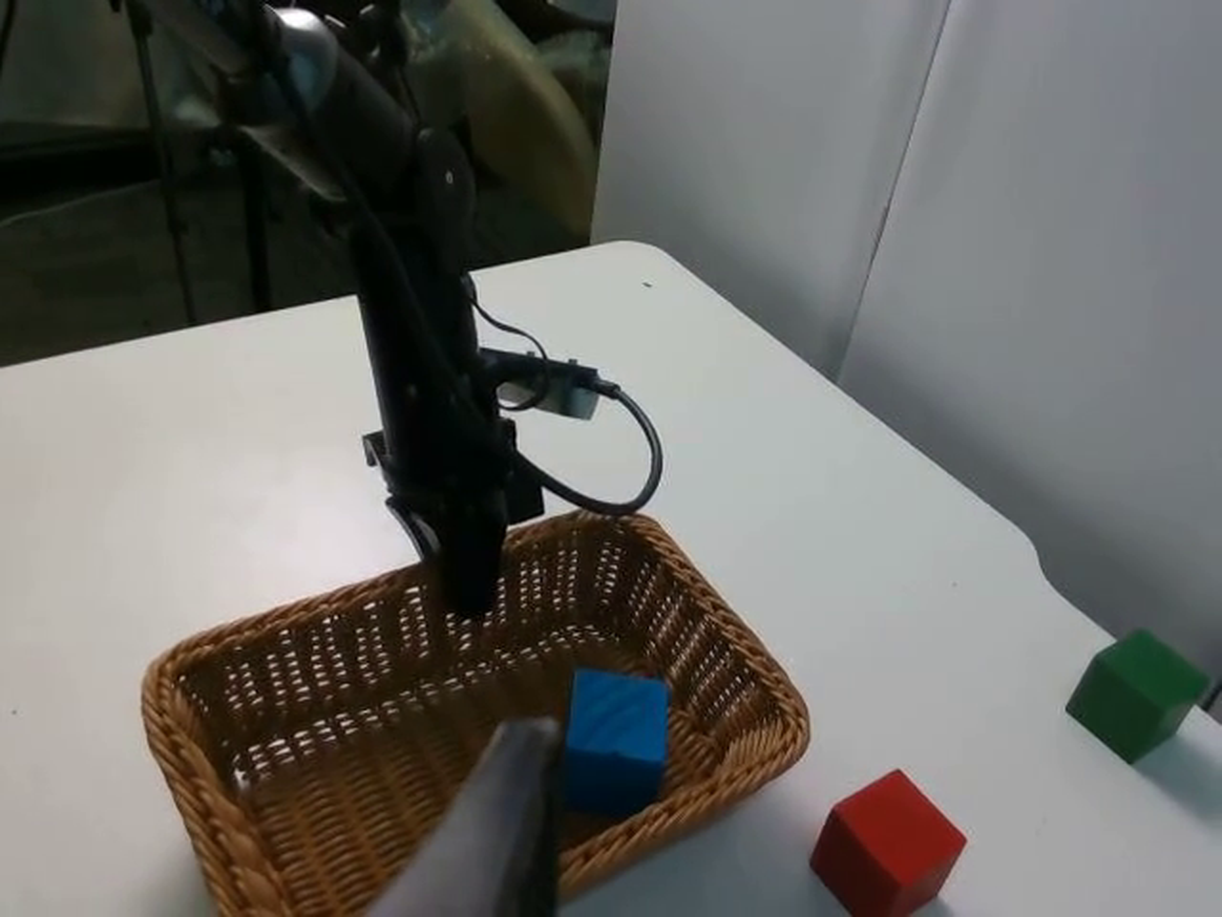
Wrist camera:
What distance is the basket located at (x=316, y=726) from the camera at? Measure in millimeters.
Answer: Roughly 627 millimeters.
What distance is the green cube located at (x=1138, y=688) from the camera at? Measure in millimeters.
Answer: Roughly 676 millimeters.
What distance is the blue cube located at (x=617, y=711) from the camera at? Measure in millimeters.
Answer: Roughly 590 millimeters.
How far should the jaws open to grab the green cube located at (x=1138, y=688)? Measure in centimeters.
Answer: Roughly 6.3 centimeters.
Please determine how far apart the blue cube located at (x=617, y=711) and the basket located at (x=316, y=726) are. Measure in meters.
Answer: Roughly 0.167 meters.
